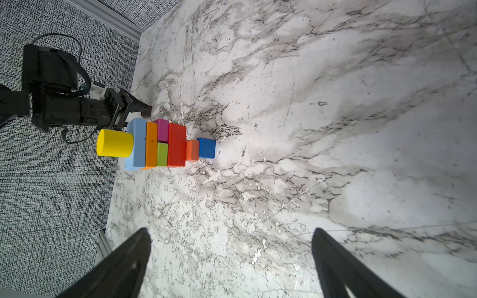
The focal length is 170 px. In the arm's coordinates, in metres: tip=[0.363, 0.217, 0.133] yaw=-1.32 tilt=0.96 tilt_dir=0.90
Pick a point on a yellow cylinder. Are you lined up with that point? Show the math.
Yellow cylinder: pixel (115, 142)
Where the gripper would land if it went straight down: (300, 213)
Gap right in the image ≈ -0.156 m
Gap up in the image ≈ 0.074 m
Image right, in the arm's axes = (cos(yaw), sin(yaw)) = (cos(-1.32), sin(-1.32)) = (0.248, -0.969)
Image up, in the arm's axes = (-sin(yaw), cos(yaw)) = (0.969, 0.248)
Move = gap right × image right + gap up × image up = -0.156 × (0.248, -0.969) + 0.074 × (0.969, 0.248) = (0.033, 0.170) m
Goal = tip + move = (0.363, 0.217) + (0.033, 0.170) = (0.396, 0.387) m
Distance to move = √(0.033² + 0.170²) = 0.173 m
Lined up (within 0.02 m)? 0.173 ≥ 0.02, so no
